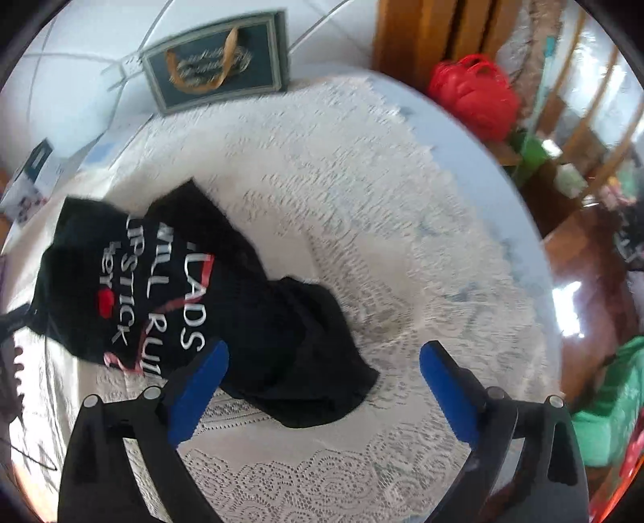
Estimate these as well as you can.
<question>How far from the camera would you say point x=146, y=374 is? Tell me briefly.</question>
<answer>The camera is separated from point x=146, y=374 by 18.5 cm.</answer>
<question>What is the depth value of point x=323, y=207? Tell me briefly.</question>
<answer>The estimated depth of point x=323, y=207 from the camera is 27.2 cm.</answer>
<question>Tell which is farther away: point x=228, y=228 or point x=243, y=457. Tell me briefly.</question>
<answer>Checking point x=228, y=228 against point x=243, y=457, the farther from the camera turns out to be point x=228, y=228.</answer>
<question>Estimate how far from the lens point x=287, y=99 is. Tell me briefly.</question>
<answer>The estimated depth of point x=287, y=99 from the camera is 37.6 cm.</answer>
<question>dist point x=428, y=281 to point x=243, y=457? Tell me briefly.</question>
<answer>Taking depth into account, point x=428, y=281 and point x=243, y=457 are 24.9 cm apart.</answer>
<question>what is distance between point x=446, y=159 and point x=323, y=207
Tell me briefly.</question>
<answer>The real-world distance between point x=446, y=159 and point x=323, y=207 is approximately 21.3 cm.</answer>
